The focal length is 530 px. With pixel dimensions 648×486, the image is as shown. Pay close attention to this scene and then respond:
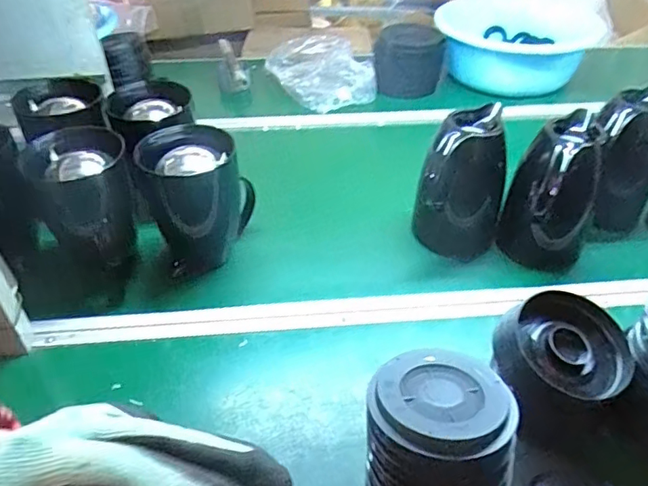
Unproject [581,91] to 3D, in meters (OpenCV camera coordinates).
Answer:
(0.624, -0.367, 1.291)

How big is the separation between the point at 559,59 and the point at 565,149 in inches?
26.77

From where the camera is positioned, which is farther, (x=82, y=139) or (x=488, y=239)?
(x=488, y=239)

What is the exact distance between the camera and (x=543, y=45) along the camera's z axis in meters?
1.339

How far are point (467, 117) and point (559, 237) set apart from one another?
227 millimetres

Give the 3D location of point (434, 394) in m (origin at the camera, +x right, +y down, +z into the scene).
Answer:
(0.095, 0.130, 0.456)

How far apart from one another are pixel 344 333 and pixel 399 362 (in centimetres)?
22.1

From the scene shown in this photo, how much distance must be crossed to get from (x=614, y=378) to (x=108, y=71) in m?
1.062

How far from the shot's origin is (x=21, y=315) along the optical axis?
26.20 inches

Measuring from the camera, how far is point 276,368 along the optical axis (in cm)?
66.1

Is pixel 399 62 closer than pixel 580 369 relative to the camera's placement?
No

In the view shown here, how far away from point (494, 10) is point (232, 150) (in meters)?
1.036

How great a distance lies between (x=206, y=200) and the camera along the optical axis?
735 millimetres

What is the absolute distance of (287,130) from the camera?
111.5 cm

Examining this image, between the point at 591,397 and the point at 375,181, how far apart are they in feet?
1.887

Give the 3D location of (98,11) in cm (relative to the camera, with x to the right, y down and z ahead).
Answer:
(-49.6, -51.0, 117.0)

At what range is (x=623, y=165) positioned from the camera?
83.5cm

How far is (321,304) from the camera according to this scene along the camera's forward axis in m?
0.733

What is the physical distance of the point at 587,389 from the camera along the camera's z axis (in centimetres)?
54.0

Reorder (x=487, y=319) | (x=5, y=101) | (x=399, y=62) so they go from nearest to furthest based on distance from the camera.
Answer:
1. (x=487, y=319)
2. (x=5, y=101)
3. (x=399, y=62)

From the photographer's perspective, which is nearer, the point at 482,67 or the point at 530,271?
the point at 530,271

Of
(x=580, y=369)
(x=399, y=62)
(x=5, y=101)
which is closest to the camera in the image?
(x=580, y=369)

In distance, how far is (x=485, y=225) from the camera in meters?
0.842
